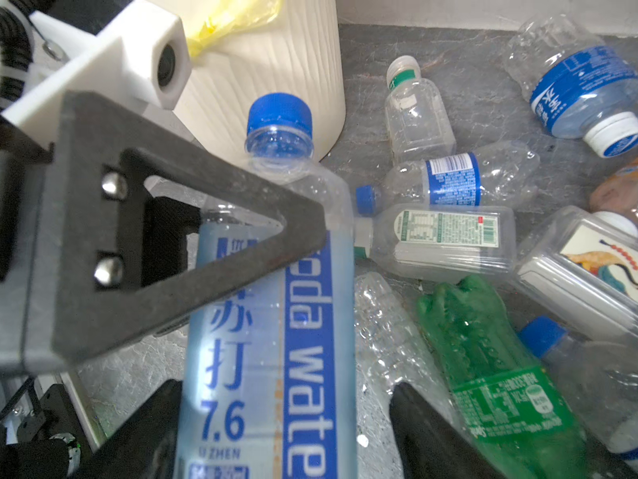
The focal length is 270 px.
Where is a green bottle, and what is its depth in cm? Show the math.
Pixel: (521, 423)
Opposite edges: (460, 411), (538, 363)
Apparent size = √((538 - 460)² + (411 - 363)²) = 92 px
Real size ≈ 5.8 cm
Distance = focal length · real size / apparent size = 270 · 5.8 / 92 = 17.0 cm
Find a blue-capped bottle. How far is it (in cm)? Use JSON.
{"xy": [269, 386], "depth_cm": 8.0}
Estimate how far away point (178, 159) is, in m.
0.079
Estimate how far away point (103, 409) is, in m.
0.333
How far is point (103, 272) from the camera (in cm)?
6.6
